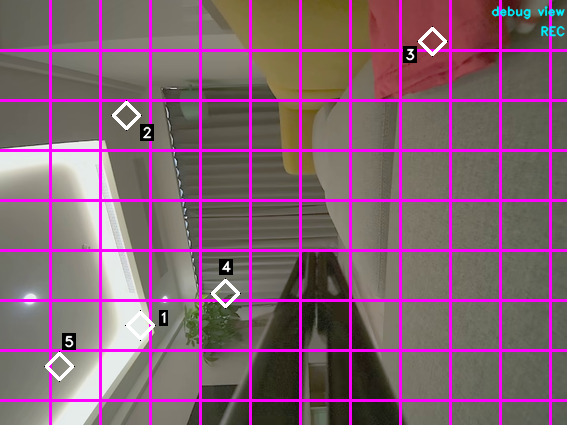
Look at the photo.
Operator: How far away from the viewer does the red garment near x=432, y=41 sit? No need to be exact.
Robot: about 17 cm
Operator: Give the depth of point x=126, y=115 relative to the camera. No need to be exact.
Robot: about 323 cm
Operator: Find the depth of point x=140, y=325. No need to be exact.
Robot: about 334 cm
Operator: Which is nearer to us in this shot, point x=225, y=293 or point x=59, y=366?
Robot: point x=59, y=366
